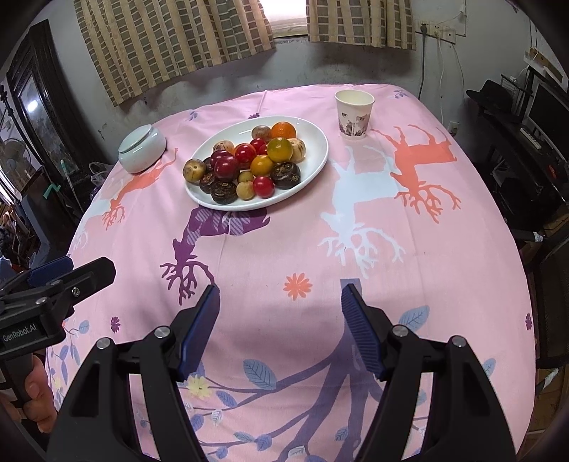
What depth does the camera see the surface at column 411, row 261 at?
Approximately 23.4 cm.
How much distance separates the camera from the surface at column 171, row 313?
Estimated at 25.6 cm.
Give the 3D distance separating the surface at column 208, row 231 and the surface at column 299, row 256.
14.2 cm
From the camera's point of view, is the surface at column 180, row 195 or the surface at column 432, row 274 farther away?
The surface at column 180, row 195, it's more distant.
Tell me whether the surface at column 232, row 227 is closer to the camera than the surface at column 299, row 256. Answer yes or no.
No
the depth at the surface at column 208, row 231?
Close to 31.6 cm.
